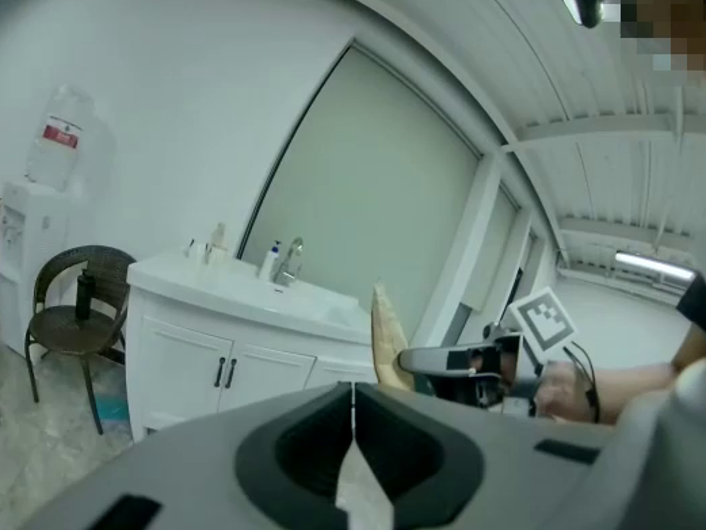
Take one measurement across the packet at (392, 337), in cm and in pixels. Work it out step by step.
Physical size ≈ 4.0 cm
Edge pixels: (371, 341), (405, 335)
Size in pixels = sqrt((405 - 371)^2 + (341 - 335)^2) = 35 px
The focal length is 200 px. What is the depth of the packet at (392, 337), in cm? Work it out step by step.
Distance from the camera = focal length * physical size / size in pixels = 200 * 4.0 / 35 = 22.9 cm
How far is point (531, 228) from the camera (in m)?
2.482
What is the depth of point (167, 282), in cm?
42.3
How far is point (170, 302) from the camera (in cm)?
45.2
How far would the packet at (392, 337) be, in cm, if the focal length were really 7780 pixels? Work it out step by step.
Distance from the camera = focal length * physical size / size in pixels = 7780 * 4.0 / 35 = 889.1 cm
